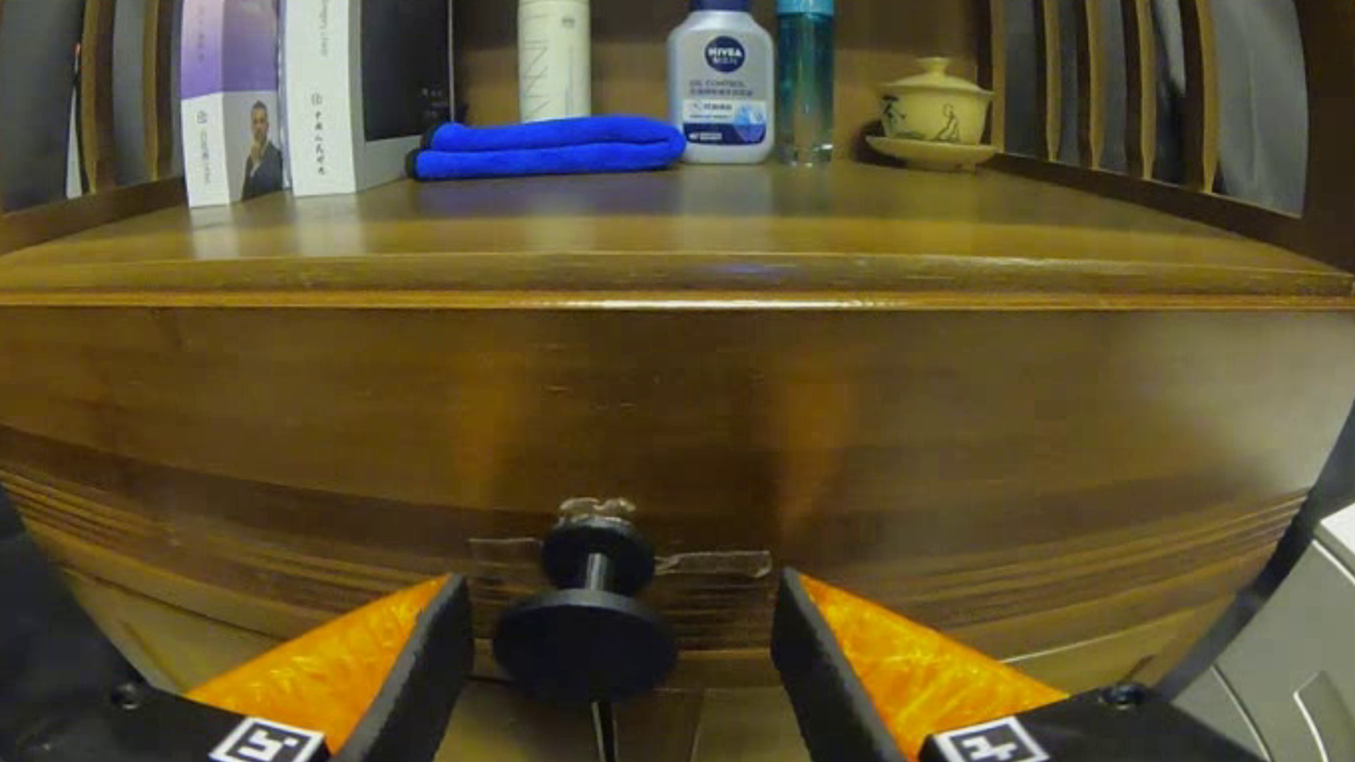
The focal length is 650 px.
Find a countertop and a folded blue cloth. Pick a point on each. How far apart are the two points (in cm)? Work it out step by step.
Countertop: at (643, 247), depth: about 14.2 cm
Folded blue cloth: at (548, 150), depth: about 30.4 cm
Difference in the image plane: about 9.1 cm
Depth difference = 30.4 - 14.2 = 16.2 cm
Straight-line distance = sqrt(difference in the image plane^2 + depth difference^2) = sqrt(9.1^2 + 16.2^2) = 18.6 cm
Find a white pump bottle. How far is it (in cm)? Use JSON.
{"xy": [554, 18], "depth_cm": 33.8}
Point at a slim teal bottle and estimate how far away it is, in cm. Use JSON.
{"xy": [804, 62], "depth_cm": 34.6}
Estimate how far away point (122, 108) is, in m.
0.248
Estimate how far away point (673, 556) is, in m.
0.154
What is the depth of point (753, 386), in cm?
13.8
